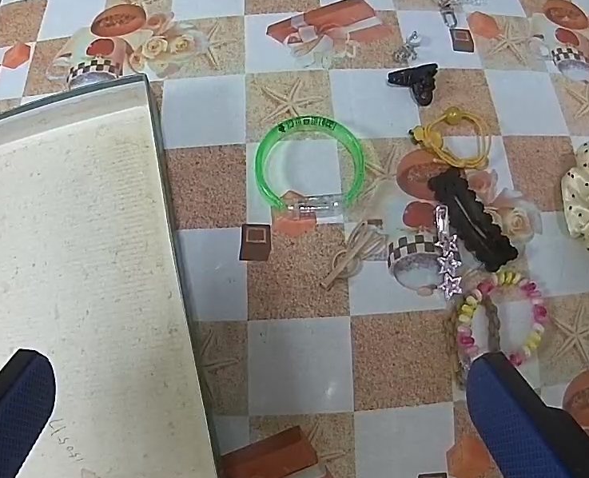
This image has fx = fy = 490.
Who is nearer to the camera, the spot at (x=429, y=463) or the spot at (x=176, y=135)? the spot at (x=429, y=463)
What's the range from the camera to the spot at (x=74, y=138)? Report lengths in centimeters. 35.3cm
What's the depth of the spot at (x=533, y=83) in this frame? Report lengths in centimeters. 37.2cm
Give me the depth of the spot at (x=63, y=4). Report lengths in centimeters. 40.3cm
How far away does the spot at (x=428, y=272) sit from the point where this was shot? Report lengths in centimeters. 32.5cm
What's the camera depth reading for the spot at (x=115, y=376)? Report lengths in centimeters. 30.1cm
